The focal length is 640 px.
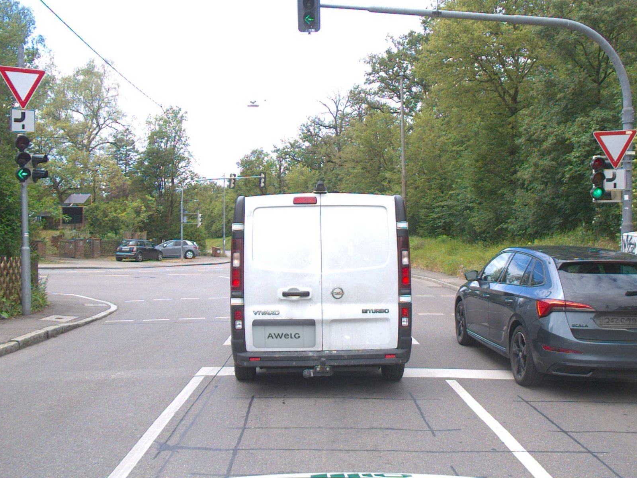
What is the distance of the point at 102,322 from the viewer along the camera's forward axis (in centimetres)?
1227

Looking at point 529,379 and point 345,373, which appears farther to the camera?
point 529,379

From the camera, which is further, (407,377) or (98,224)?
(98,224)

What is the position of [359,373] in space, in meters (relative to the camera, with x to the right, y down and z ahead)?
(0.39, 1.21, 6.07)

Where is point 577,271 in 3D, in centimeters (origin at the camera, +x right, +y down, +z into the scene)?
(252, 30, 624)

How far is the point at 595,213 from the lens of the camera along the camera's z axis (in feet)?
73.2

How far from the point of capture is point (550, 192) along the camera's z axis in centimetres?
2144

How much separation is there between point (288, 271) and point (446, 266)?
19716mm

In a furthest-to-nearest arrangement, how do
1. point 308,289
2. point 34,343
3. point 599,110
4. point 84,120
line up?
point 84,120 > point 599,110 > point 34,343 > point 308,289

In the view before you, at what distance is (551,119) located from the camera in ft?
73.2

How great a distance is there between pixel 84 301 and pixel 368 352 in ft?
39.3

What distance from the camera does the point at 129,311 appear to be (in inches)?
564

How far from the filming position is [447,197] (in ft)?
125

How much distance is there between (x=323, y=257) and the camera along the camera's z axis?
6082 mm

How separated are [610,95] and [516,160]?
23.5 feet

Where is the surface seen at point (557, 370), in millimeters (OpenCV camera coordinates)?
(2325, 1219, 6217)

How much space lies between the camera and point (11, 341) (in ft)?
30.6

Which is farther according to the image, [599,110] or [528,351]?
[599,110]

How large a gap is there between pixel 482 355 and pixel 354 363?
3323mm

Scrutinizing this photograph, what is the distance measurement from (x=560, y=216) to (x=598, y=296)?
19699 mm

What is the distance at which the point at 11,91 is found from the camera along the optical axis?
12087mm

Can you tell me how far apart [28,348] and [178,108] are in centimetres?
5672

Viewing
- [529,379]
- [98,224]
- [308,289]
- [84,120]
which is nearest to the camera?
[308,289]
